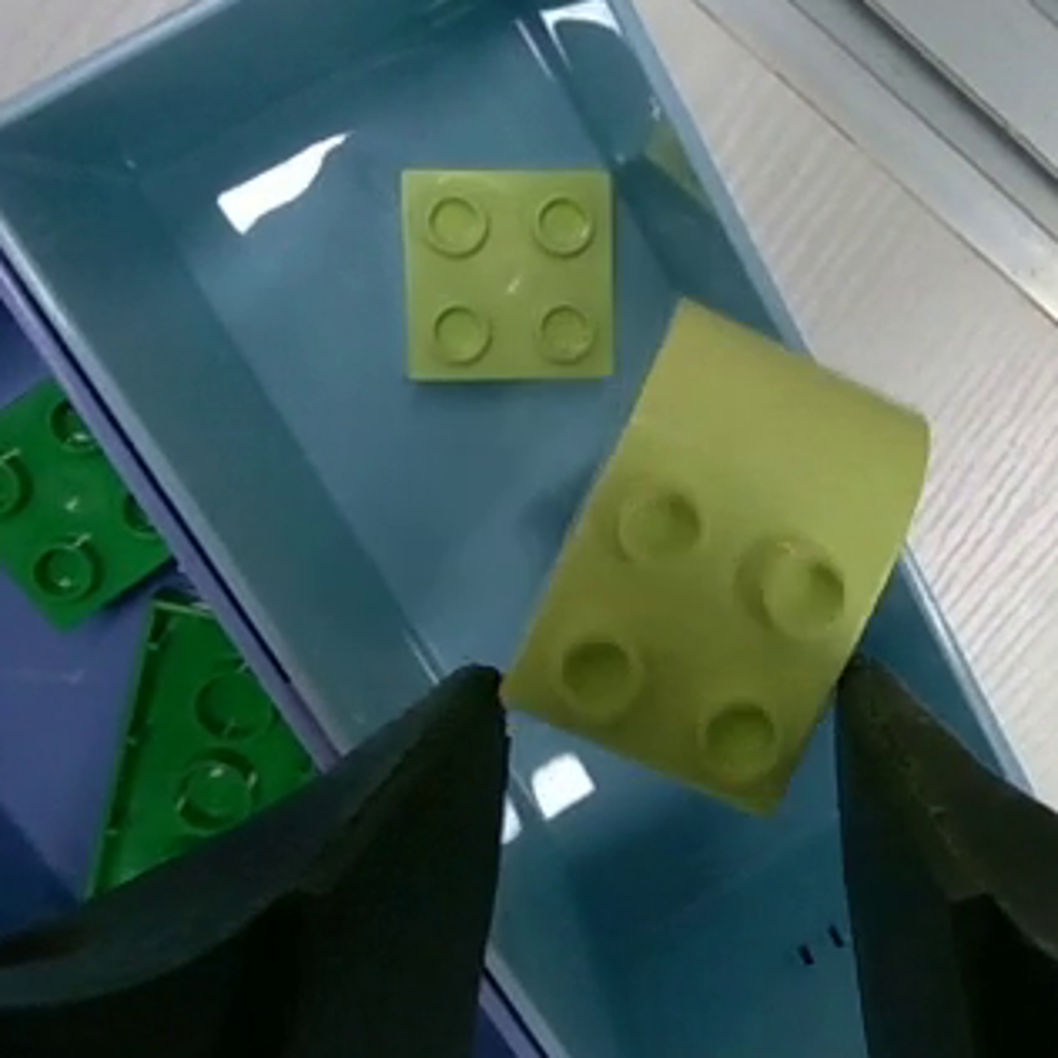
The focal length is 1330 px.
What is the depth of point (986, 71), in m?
0.24
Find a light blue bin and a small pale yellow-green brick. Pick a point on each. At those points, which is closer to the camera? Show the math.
Light blue bin: pixel (185, 199), depth ≈ 20.7 cm
Small pale yellow-green brick: pixel (728, 557), depth ≈ 13.0 cm
Depths: 13.0 < 20.7
Closer to the camera: small pale yellow-green brick
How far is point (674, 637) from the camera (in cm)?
13.0
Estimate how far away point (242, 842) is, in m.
0.10
